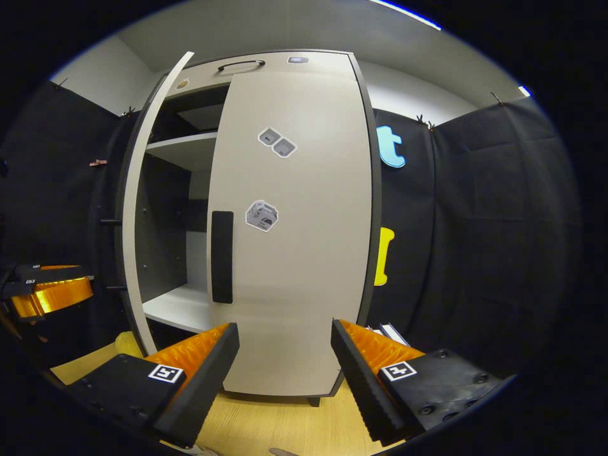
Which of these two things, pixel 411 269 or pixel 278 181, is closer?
pixel 278 181

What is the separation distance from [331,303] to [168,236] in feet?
1.567

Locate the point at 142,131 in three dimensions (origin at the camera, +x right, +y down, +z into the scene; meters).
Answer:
(-0.361, -0.262, 0.301)

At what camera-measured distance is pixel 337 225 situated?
0.917ft

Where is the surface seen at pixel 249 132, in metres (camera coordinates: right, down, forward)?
(-0.077, -0.164, 0.262)

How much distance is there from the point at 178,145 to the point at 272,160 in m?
0.270

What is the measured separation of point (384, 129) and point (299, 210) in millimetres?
915

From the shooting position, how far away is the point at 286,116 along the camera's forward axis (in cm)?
26.8

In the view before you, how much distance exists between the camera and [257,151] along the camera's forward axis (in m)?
0.264

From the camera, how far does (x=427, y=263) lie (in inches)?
34.54

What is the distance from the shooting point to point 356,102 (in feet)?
0.929

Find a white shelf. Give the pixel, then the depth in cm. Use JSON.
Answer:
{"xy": [178, 307], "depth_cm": 39.0}

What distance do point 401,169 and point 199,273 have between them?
1002 mm

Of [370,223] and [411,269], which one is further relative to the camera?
[411,269]

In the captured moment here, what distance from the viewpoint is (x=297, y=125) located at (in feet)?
0.886

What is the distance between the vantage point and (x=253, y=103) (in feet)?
0.860

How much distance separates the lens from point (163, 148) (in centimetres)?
35.5

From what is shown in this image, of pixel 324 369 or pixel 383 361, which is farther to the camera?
pixel 324 369

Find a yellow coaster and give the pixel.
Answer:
(128, 345)

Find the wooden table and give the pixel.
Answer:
(280, 430)
